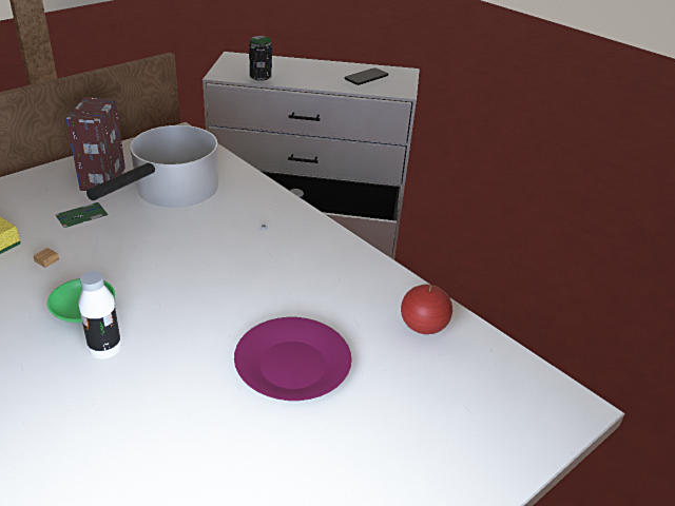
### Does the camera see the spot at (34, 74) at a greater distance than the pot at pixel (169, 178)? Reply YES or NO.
YES.

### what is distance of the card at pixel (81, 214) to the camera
1.27 metres.

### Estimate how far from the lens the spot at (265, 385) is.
Around 0.94 metres.

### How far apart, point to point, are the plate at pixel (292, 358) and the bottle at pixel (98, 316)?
Just about 0.28 metres.

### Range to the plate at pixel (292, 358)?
Somewhere near 1.00 metres.

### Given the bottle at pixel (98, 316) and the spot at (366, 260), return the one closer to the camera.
The bottle at pixel (98, 316).

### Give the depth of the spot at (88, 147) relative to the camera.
Around 1.28 metres.

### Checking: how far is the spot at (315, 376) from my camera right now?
0.97 metres, roughly.

